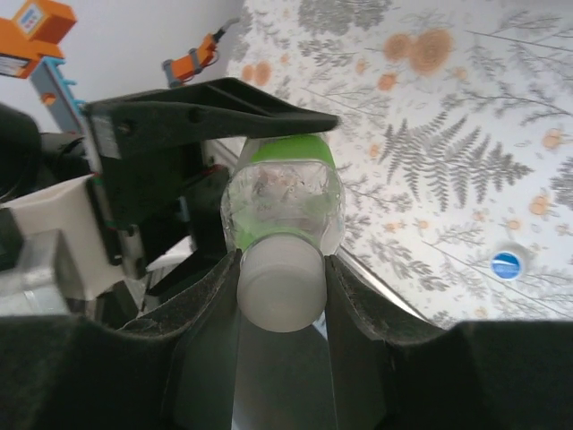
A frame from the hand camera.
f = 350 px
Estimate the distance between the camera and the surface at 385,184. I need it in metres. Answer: The depth is 0.426 m.
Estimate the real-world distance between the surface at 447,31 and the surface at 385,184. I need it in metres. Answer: Straight line: 0.173 m.
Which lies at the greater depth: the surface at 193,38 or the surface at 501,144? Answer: The surface at 193,38 lies farther out.
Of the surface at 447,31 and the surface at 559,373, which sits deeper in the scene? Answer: Farther: the surface at 447,31
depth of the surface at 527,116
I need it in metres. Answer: Its depth is about 0.318 m.
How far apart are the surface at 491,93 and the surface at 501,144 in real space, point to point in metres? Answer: It's about 0.051 m.
